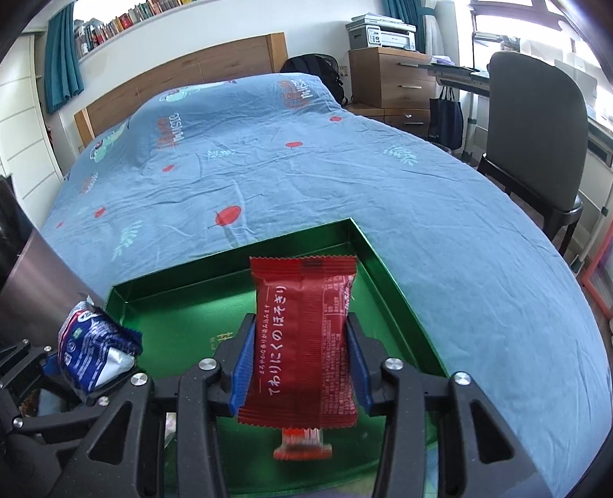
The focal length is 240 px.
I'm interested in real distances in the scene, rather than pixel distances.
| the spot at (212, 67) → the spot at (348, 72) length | 946 millimeters |
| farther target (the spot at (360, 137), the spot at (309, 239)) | the spot at (360, 137) |
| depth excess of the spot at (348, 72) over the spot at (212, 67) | 278 millimeters |
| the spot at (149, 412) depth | 50 millimeters |
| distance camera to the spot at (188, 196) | 412 millimeters |
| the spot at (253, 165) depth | 472 millimeters |
